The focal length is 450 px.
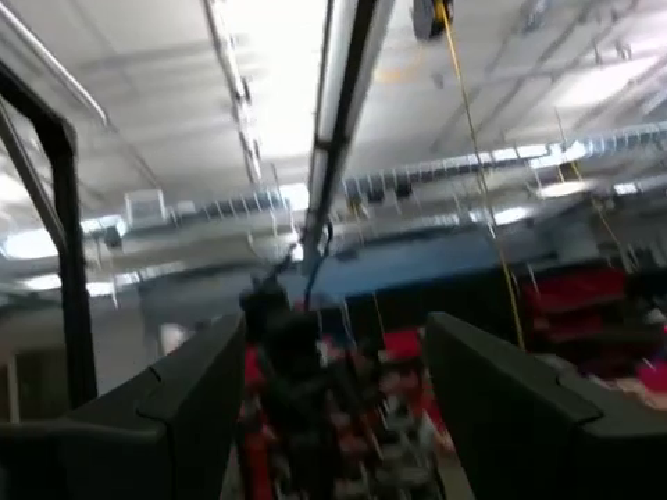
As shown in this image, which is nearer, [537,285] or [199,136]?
[199,136]

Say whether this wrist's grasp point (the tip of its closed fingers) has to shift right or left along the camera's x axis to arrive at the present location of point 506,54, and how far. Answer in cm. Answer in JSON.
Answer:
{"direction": "right", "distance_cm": 119.1}

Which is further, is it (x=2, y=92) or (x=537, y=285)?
(x=537, y=285)

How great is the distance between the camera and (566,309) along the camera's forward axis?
4.637 meters

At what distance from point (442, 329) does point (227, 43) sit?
9.158 ft

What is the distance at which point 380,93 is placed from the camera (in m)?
3.330

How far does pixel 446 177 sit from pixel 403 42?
1.848m

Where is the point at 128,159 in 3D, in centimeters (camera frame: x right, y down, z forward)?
(-167.3, -74.2, 352.1)

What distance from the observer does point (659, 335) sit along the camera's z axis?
4.009 metres

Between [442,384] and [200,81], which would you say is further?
[200,81]

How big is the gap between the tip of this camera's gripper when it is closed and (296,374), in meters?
0.409

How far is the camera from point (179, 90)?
2.864 m

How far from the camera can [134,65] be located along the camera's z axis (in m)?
2.557

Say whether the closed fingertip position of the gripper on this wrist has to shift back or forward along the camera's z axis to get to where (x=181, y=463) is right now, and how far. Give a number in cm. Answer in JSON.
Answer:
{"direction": "back", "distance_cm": 4.8}

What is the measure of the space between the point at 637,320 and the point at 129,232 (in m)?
4.805

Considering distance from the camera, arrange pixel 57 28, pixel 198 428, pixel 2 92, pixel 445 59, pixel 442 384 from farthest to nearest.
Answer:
pixel 445 59 → pixel 57 28 → pixel 2 92 → pixel 442 384 → pixel 198 428

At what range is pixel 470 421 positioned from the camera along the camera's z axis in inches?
3.43

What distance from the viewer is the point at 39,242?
3988mm

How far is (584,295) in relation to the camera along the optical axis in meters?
4.620

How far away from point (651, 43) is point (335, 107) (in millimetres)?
2878

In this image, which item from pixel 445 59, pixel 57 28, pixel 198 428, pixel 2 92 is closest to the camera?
pixel 198 428

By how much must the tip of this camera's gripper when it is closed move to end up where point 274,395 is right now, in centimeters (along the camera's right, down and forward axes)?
(-6.2, 13.2, 35.3)

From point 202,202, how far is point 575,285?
3765 mm

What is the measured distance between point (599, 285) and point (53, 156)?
4966 mm

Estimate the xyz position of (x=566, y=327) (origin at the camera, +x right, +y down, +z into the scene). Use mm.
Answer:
(2255, 755, 4604)

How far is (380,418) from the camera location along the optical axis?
2283 mm

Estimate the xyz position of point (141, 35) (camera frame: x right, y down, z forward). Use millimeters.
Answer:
(-1045, -1165, 2343)
